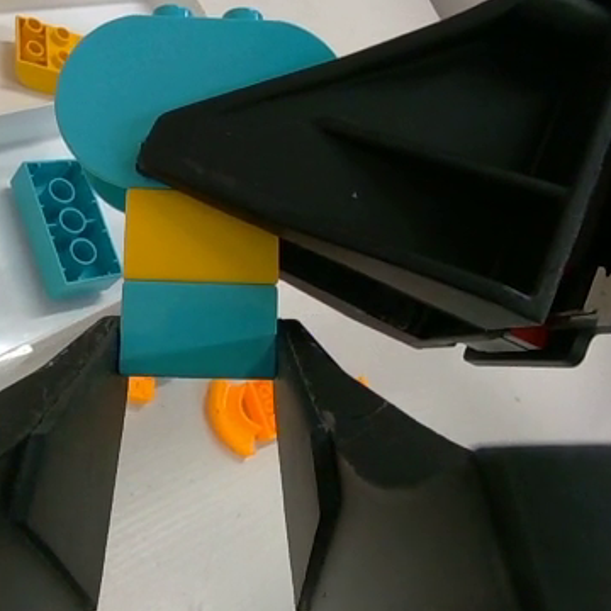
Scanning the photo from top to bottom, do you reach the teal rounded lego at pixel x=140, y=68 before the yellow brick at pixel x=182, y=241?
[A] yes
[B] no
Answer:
[A]
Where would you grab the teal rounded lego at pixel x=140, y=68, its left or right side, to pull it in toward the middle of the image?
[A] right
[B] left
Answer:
[A]
